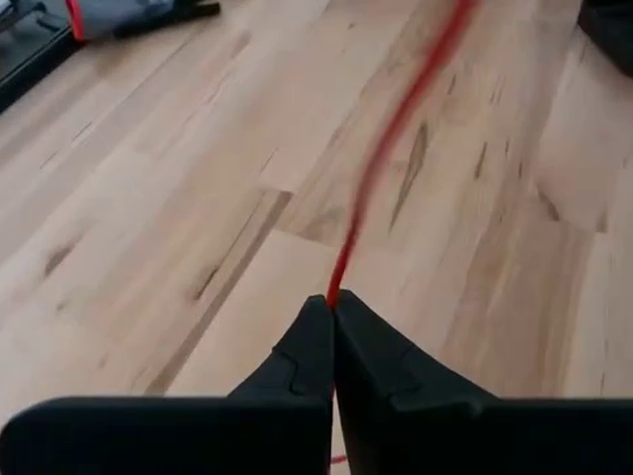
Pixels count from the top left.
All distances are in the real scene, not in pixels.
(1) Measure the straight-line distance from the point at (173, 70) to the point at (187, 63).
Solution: 16 mm
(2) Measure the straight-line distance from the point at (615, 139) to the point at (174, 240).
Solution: 290 mm
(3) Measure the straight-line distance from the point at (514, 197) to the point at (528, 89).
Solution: 104 mm
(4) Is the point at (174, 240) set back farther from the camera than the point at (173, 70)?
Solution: No
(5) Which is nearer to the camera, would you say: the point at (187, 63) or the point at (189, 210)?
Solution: The point at (189, 210)
